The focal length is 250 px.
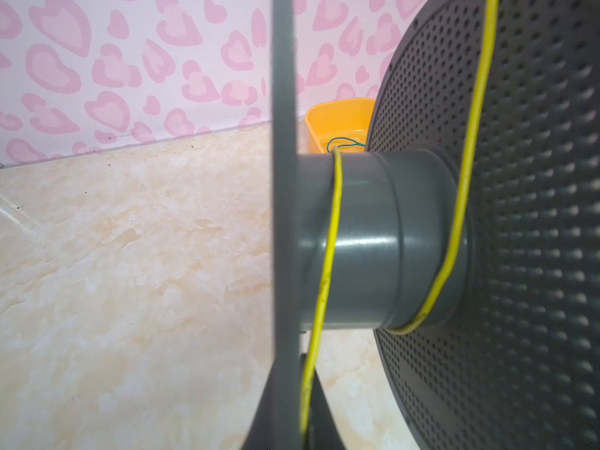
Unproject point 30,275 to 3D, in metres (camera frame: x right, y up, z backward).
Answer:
(-0.377, -0.066, -0.336)

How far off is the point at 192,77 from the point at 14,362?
0.476 meters

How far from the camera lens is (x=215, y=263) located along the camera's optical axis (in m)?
0.354

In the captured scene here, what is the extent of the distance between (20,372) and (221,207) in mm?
295

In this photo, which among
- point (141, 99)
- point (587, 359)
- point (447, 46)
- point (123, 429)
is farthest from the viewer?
point (141, 99)

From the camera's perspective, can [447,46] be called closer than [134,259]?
Yes

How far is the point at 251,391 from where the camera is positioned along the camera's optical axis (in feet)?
0.878

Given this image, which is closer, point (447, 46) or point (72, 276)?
point (447, 46)

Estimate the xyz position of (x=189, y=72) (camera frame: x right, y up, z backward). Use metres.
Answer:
(-0.212, 0.271, -0.471)

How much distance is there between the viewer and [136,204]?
0.414m

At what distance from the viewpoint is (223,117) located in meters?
0.552

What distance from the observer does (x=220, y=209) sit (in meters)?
0.411

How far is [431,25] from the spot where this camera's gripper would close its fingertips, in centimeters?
13.6

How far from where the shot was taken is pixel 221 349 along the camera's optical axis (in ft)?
0.953

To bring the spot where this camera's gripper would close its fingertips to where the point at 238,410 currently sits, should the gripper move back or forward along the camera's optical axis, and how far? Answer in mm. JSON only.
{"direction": "forward", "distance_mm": 164}

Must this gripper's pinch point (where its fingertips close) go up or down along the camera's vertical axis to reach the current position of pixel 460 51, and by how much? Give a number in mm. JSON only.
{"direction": "up", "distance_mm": 106}

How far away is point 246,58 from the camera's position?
1.589ft

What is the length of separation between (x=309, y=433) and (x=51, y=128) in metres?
0.665

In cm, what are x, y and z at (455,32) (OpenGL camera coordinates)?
(5.4, 6.2, -8.9)

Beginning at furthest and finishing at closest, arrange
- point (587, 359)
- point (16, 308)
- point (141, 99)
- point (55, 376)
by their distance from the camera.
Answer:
1. point (141, 99)
2. point (16, 308)
3. point (55, 376)
4. point (587, 359)

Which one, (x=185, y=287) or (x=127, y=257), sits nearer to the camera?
(x=185, y=287)

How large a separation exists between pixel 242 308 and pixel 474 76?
30.6 centimetres

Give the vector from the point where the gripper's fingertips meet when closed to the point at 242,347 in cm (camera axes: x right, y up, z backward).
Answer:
(-6.4, -8.3, -19.9)

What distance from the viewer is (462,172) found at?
0.084m

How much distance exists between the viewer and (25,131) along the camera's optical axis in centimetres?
45.5

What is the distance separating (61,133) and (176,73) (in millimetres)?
254

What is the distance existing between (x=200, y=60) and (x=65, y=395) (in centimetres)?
50.4
